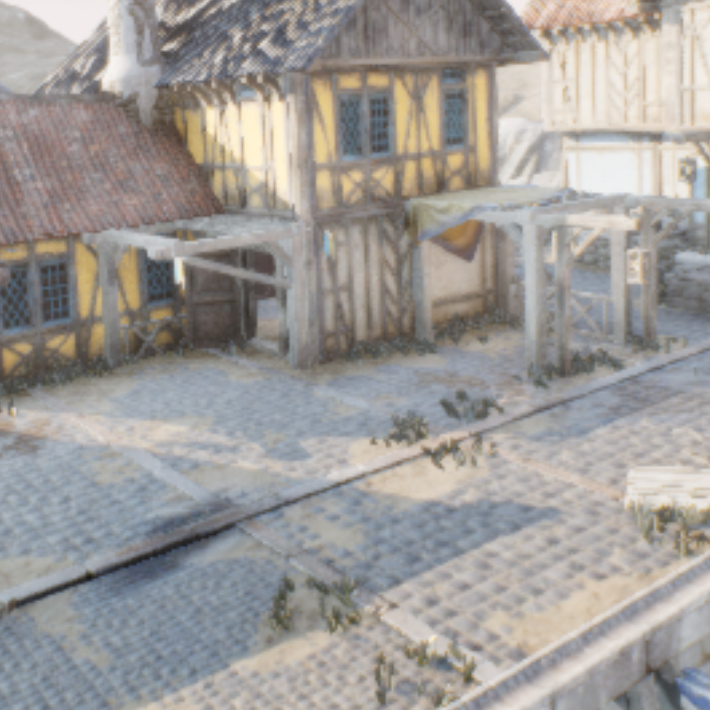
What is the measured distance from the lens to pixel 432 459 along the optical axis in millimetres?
13112

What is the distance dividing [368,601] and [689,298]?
14426mm

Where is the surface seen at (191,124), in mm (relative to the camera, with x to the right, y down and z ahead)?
(-3743, -5290, 18881)

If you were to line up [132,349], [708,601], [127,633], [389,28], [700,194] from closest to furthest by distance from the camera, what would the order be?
[127,633] < [708,601] < [389,28] < [132,349] < [700,194]

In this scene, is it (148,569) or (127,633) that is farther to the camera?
(148,569)

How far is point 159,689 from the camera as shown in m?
8.26

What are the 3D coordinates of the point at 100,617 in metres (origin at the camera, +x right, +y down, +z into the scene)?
(-2.73, 2.72, 9.27)

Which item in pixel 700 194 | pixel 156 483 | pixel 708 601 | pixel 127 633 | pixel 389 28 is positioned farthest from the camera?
pixel 700 194

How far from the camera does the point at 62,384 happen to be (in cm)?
1639

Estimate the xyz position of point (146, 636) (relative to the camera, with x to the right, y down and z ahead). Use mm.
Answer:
(-2170, 2783, 9008)

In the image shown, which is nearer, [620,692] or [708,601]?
[620,692]

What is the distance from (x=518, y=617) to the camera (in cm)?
959

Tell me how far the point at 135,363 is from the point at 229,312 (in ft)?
7.85

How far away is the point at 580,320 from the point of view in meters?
20.9

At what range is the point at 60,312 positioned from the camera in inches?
661

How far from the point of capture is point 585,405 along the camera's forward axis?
15.5m

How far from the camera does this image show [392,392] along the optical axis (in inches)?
635

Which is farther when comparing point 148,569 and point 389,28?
point 389,28

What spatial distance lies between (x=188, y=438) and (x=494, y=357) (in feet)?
22.7

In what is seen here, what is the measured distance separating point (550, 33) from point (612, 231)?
1007 cm

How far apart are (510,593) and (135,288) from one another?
1072 cm

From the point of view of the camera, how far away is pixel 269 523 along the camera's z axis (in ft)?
37.1

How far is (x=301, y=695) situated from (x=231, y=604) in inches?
62.1
